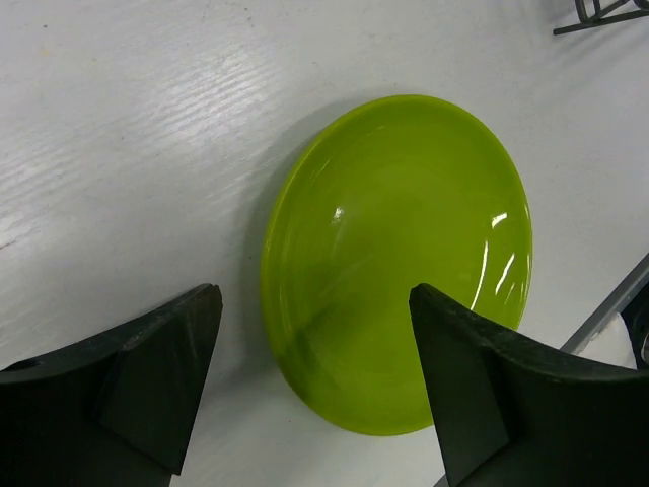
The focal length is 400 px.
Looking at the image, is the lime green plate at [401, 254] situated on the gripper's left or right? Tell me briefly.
Easy: right.
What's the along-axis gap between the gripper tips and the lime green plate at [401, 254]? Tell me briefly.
3.2cm.
